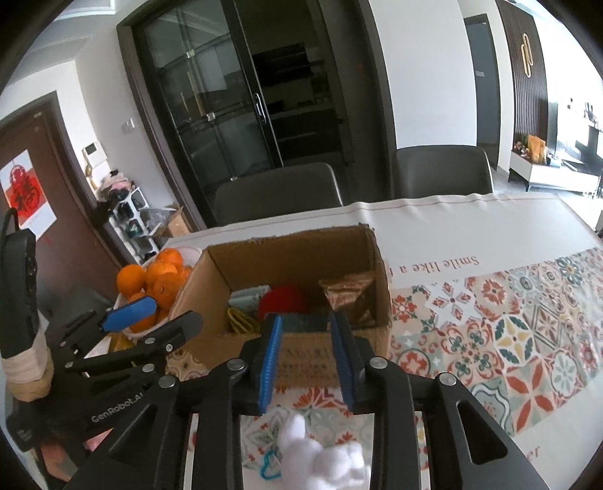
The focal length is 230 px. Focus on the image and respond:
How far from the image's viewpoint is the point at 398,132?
44.47 inches

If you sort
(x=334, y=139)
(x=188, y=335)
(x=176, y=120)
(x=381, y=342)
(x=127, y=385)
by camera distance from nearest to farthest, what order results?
(x=127, y=385), (x=188, y=335), (x=381, y=342), (x=176, y=120), (x=334, y=139)

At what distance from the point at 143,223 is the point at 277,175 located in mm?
1456

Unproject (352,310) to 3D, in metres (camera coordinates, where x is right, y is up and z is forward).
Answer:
(0.059, -0.062, 0.278)

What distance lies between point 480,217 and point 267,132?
1282 mm

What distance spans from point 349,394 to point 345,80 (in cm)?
160.3

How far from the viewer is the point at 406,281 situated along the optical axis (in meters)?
0.379

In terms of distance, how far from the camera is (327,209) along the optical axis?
2.029ft

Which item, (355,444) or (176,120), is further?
(176,120)

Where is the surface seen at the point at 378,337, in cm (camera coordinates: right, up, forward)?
(5.8, -6.1, 17.0)

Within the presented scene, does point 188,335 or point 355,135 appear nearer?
point 188,335

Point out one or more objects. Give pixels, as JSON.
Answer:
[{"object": "patterned tablecloth", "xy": [527, 339]}]

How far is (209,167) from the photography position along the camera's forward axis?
4.863 feet

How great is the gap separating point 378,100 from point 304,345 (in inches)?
55.28

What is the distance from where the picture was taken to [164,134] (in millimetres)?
1260

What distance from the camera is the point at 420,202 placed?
1.794 feet

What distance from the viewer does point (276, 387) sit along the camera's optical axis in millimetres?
292

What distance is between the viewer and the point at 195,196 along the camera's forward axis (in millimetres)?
1619
